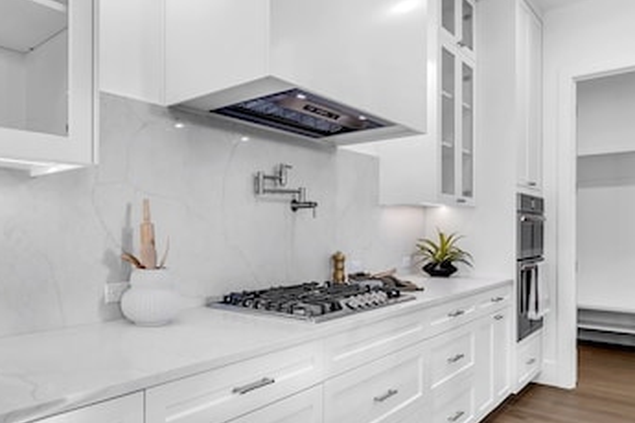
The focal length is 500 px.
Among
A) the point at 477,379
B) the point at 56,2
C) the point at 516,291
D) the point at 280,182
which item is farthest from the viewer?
the point at 516,291

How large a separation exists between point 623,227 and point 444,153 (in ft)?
10.2

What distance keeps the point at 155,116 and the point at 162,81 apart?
14cm

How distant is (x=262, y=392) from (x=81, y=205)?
0.83 meters

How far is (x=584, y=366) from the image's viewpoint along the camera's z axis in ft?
15.9

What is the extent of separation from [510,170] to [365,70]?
81.0 inches

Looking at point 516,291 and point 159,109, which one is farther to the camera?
point 516,291

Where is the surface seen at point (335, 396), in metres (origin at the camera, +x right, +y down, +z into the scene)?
(0.05, 0.63, 1.70)

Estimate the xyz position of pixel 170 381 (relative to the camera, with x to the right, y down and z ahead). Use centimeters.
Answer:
(-34, 39, 108)

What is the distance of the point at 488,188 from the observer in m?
3.93

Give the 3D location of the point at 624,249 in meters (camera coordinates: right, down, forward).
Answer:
(2.93, 0.41, 5.73)

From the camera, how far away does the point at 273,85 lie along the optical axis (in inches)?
68.4

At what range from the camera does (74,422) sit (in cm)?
86

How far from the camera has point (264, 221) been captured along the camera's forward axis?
2.33 meters

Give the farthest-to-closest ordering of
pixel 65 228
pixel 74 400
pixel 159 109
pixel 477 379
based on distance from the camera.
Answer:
pixel 477 379 → pixel 159 109 → pixel 65 228 → pixel 74 400

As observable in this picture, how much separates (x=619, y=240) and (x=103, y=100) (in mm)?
5543

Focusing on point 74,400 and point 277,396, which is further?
point 277,396

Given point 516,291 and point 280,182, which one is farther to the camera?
point 516,291

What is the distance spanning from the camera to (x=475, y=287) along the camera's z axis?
9.81 feet

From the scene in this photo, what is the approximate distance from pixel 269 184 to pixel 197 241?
1.75 ft

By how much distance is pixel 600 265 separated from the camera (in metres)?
5.79

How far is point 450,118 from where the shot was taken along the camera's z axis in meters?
3.69

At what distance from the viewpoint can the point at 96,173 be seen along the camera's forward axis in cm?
158
